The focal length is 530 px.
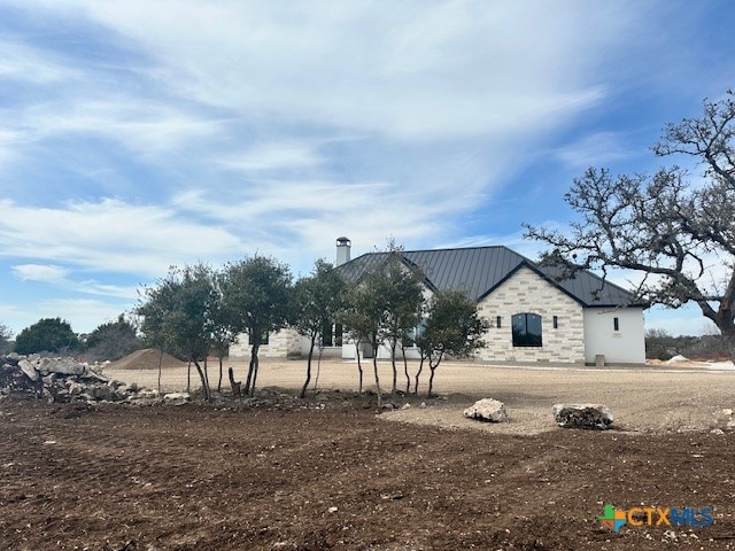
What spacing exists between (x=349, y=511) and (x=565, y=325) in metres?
27.0

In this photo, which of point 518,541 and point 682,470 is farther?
point 682,470

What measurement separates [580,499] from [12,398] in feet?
54.8

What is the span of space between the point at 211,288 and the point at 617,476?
12.4 meters

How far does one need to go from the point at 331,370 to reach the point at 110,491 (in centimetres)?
1954

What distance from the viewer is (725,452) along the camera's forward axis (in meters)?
8.05

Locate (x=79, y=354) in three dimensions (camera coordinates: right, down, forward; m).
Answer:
(-20.36, 5.57, 37.62)

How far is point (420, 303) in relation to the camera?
1574 centimetres

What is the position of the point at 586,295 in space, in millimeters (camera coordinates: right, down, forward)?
(12724, 1169, 30922)

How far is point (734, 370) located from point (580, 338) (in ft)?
23.7

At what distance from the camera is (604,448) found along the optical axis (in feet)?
28.2

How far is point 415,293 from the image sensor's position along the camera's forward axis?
15.5 meters

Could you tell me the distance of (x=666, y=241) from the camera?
1329 centimetres

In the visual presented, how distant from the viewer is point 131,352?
36.6 meters

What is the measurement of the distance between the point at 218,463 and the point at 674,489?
6167mm

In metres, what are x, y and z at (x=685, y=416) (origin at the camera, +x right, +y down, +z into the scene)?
(6.86, 3.04, 11.49)

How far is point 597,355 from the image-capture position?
2989 centimetres

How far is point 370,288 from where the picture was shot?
15.2 metres

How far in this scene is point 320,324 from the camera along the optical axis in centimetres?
1670

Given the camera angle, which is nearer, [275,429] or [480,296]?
[275,429]

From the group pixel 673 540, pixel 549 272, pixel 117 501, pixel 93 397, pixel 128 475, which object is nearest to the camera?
pixel 673 540

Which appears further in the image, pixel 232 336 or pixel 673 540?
pixel 232 336

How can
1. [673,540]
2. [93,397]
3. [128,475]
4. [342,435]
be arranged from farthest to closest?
[93,397]
[342,435]
[128,475]
[673,540]
